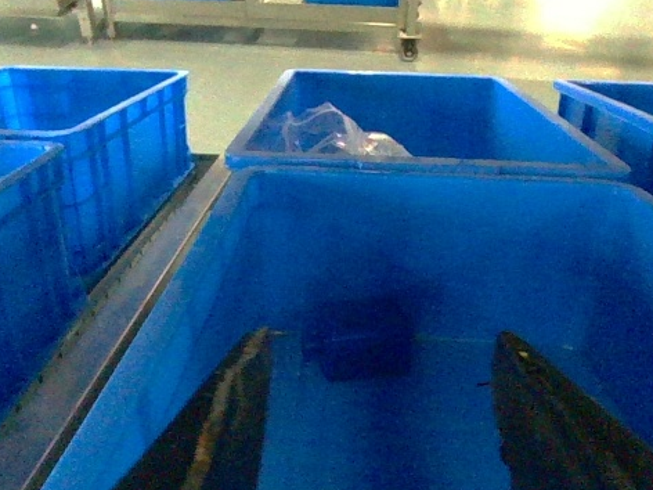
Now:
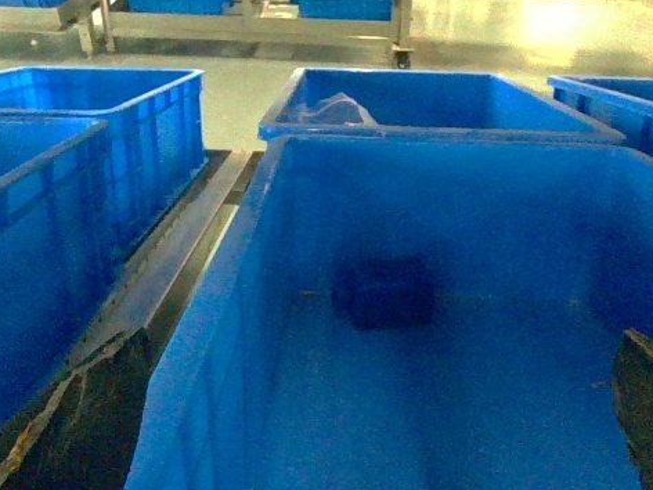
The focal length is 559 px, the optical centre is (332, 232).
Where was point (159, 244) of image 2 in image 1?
[128, 270]
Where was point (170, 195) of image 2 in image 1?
[148, 209]
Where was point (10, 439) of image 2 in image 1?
on the gripper
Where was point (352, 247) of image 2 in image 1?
[326, 286]
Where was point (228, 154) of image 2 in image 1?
[215, 160]
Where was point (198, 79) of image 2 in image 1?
[182, 81]
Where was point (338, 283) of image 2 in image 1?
[310, 324]
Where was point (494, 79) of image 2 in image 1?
[496, 84]
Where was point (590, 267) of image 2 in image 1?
[586, 312]
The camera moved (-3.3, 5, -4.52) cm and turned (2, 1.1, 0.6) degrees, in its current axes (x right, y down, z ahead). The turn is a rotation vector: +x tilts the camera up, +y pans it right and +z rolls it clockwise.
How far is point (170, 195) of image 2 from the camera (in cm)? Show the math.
Match in image 1: (148, 209)
Lens distortion: small
With the camera's turn undone = (148, 209) rotated by (-2, -1.1, -0.6) degrees = (136, 230)
Parallax in y = 230 − 195 = 35 px
Pixels from centre = 230 − 232 = -2 px
Depth = (focal length × move down − pixels from centre × move ahead) ÷ parallax = (559 × 5 − (-2) × (-4.52)) ÷ 35 = (2795 − 9.04) ÷ 35 = 2785.96 ÷ 35 = 79.6 cm
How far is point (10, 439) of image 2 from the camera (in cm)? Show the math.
Match in image 1: it moves with the camera, so can't triangulate
Depth by eye ≈ 7.2 cm
